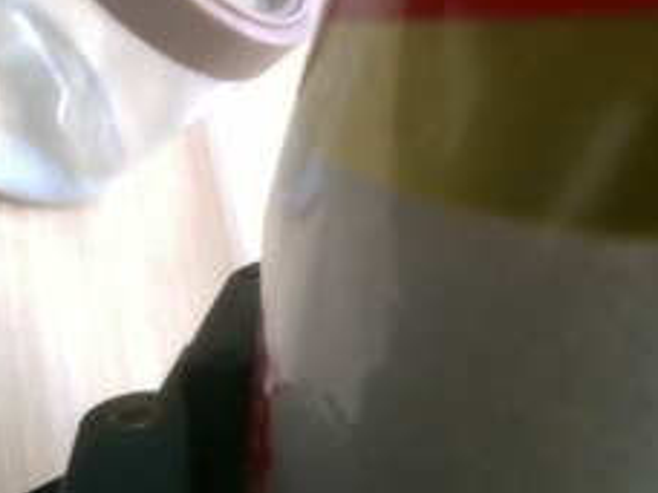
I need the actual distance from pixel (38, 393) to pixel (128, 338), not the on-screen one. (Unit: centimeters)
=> roughly 3.4 cm
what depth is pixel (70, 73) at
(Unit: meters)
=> roughly 0.153 m
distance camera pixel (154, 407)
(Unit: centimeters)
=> roughly 7.3 cm
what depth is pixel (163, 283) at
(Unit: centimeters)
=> roughly 21.9 cm
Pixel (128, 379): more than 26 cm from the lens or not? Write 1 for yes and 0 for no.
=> 0
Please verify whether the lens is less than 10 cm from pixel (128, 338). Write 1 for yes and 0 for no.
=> 0
